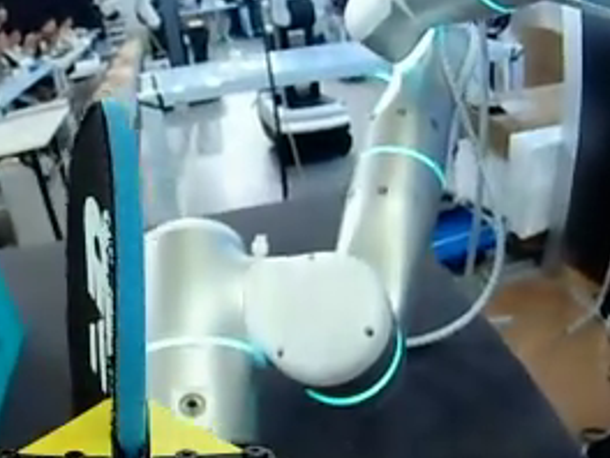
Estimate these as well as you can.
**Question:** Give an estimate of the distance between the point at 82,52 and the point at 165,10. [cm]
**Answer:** The distance separating the point at 82,52 and the point at 165,10 is roughly 87.7 cm.

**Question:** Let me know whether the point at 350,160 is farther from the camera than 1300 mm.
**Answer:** yes

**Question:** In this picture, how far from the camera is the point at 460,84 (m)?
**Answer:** The estimated depth of the point at 460,84 from the camera is 0.527 m.

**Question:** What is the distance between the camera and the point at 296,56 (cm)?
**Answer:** The z-distance from the camera to the point at 296,56 is 242.0 cm.

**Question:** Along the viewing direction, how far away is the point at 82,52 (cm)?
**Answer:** The z-distance from the camera to the point at 82,52 is 395.0 cm.

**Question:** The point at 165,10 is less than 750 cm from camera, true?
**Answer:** yes

